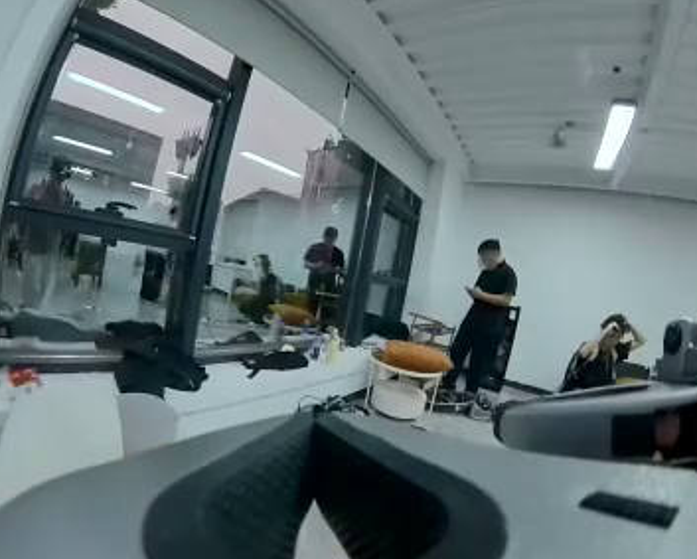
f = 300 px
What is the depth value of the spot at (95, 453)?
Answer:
I'd say 68 cm.
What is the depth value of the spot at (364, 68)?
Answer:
I'd say 198 cm.
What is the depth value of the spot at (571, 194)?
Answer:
I'd say 348 cm.
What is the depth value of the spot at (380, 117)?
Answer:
I'd say 246 cm.
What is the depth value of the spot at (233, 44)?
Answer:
I'd say 123 cm.
